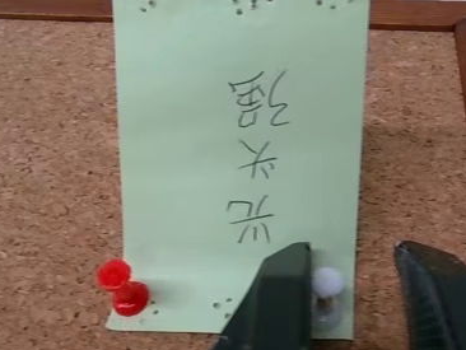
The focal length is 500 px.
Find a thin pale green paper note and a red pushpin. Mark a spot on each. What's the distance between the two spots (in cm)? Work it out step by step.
Thin pale green paper note: pixel (242, 61), depth ≈ 9.6 cm
Red pushpin: pixel (129, 295), depth ≈ 10.1 cm
Offset in the image plane ≈ 5.2 cm
Depth offset = 10.1 - 9.6 = 0.5 cm
Straight-line distance = √(offset in the image plane² + depth offset²) = √(5.2² + 0.5²) = 5.2 cm
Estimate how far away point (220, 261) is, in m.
0.108
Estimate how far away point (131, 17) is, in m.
0.093
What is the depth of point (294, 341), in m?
0.068
